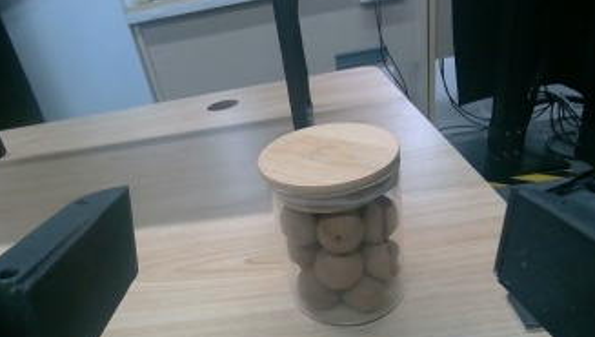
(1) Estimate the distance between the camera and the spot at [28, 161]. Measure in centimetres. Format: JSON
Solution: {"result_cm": 51.4}
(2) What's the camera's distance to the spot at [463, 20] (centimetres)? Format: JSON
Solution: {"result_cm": 141.7}
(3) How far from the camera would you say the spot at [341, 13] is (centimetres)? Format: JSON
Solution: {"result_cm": 159.7}
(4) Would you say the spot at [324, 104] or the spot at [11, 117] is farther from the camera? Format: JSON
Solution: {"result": "spot at [11, 117]"}
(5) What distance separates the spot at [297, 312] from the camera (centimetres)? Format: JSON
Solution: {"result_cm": 22.5}
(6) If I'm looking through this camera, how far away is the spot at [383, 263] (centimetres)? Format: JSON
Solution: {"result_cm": 20.5}
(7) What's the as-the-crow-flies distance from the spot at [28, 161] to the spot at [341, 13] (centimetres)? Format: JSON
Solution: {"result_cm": 135.3}
